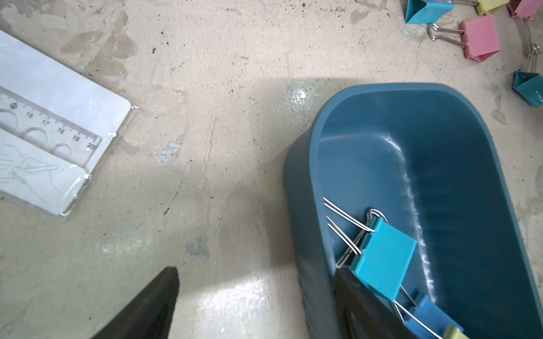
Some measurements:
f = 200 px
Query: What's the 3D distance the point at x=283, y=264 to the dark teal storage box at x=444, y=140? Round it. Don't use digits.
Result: seventeen centimetres
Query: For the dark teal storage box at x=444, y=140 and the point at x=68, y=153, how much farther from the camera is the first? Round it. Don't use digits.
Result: six centimetres
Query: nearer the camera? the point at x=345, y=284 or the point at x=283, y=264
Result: the point at x=345, y=284
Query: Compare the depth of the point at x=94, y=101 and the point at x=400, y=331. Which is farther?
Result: the point at x=94, y=101
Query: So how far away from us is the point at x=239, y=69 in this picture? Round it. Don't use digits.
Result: seventeen centimetres
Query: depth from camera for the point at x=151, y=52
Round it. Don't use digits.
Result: fifteen centimetres
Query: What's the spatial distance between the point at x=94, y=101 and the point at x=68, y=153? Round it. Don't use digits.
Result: four centimetres
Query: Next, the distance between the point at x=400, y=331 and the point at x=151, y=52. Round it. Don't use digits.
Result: twenty-one centimetres
